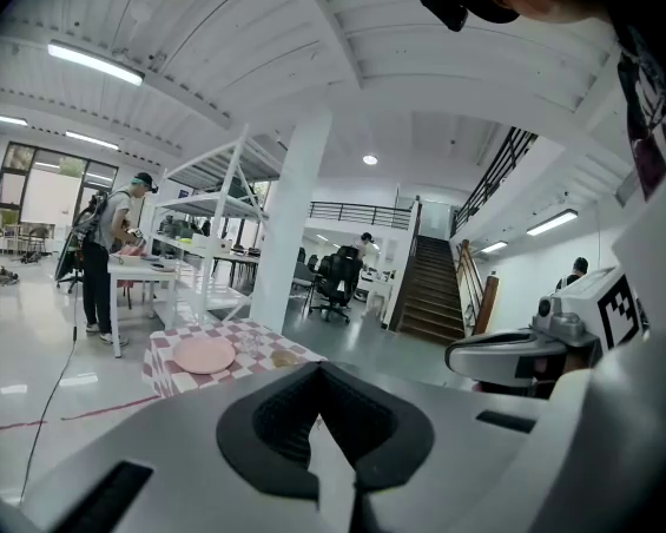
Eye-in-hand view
(1) Looking at this photo, what's the depth of the plate located at (202,355), in metres? Answer in a sentence.
Solution: The photo places the plate located at (202,355) at a depth of 0.55 metres.
(2) Relative to the camera, is pixel (223,302) nearer than pixel (432,301)? (Y/N)
Solution: Y
(3) depth from camera for pixel (307,276)
Answer in metres. Answer in a sentence.
Solution: Pixel (307,276) appears at a camera distance of 2.98 metres.
(4) Pixel (413,287) vs pixel (270,235): how much deeper into the scene is the first, in metres? Answer in a sentence.
Solution: The extra depth of pixel (413,287) over pixel (270,235) is 2.34 metres.
(5) depth of pixel (196,208)
Answer in metres. Answer in a sentence.
Solution: In this image, the depth of pixel (196,208) is roughly 1.66 metres.
